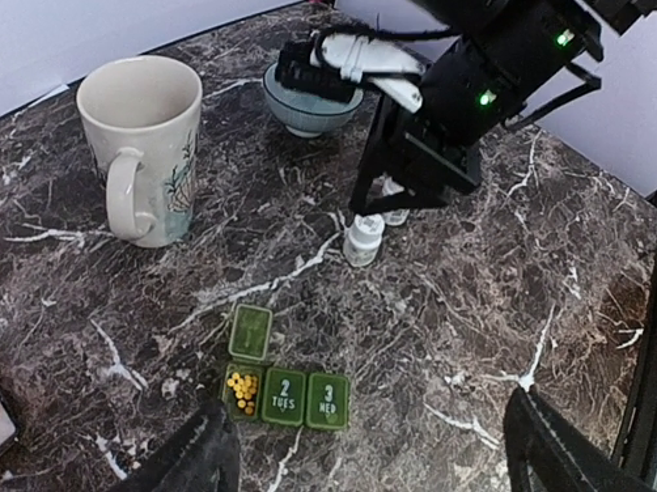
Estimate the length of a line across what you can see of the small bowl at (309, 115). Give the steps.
Physical size ~ 9.3 cm
Edge pixels: (264, 93), (349, 119)
Apparent size = sqrt((349 - 264)**2 + (119 - 93)**2) = 89 px
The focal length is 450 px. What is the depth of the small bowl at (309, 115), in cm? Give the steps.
Distance = focal length * physical size / apparent size = 450 * 9.3 / 89 = 47.0 cm
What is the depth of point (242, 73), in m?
0.566
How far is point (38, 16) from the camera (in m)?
0.402
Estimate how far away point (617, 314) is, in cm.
42.8
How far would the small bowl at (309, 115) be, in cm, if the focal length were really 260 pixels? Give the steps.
Distance = focal length * physical size / apparent size = 260 * 9.3 / 89 = 27.2 cm
